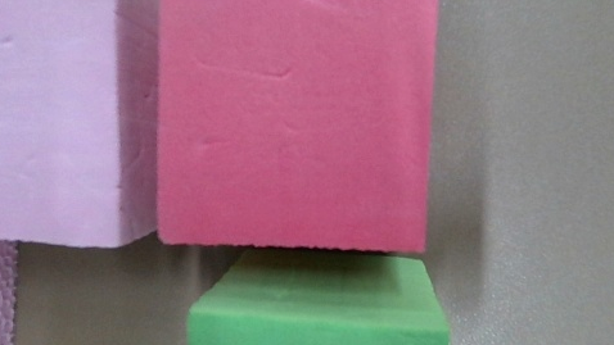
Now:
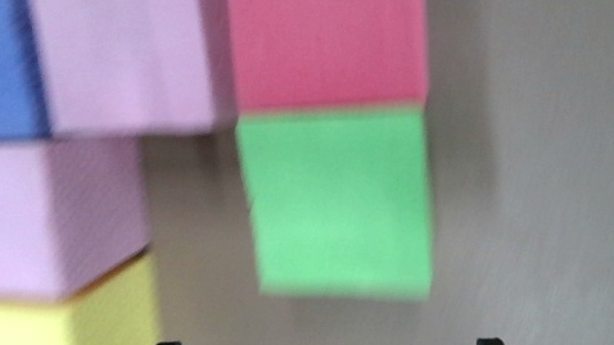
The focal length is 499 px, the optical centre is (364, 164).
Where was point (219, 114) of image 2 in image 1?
[131, 231]
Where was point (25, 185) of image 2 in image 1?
out of view
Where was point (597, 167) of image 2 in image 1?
[600, 308]
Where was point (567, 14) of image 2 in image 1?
[580, 127]
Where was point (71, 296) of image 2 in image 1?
out of view
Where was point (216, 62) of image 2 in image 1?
[136, 153]
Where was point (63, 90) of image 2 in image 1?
out of view
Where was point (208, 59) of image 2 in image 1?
[124, 151]
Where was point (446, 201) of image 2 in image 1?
hidden
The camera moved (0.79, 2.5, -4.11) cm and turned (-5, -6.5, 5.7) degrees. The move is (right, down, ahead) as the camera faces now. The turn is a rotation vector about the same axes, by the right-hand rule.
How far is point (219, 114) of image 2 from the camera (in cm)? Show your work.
In image 1: (131, 231)
Lens distortion: small
Corrected for the turn = (131, 231) rotated by (5, 6.5, -5.7) degrees = (204, 204)
Shift in y = 204 - 114 = 90 px
Pixels from centre = 204 - 164 = 40 px
Depth = (focal length * move down - pixels from centre * move ahead) / shift = (499 * 2.5 - 40 * (-4.11)) / 90 = (1247.5 - (-164.4)) / 90 = 1411.9 / 90 = 15.7 cm
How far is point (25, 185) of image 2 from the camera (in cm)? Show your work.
In image 1: out of view, so can't triangulate
Depth by eye: about 17.4 cm
